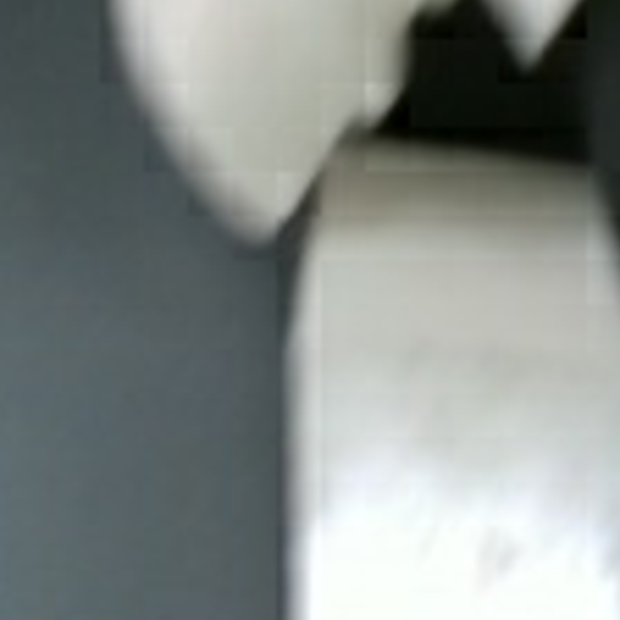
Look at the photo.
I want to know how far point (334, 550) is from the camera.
8.1 centimetres
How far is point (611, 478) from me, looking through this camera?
7.6 centimetres
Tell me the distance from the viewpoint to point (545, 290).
8.2 centimetres
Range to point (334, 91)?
7.7 centimetres
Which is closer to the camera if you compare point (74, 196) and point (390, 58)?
point (390, 58)
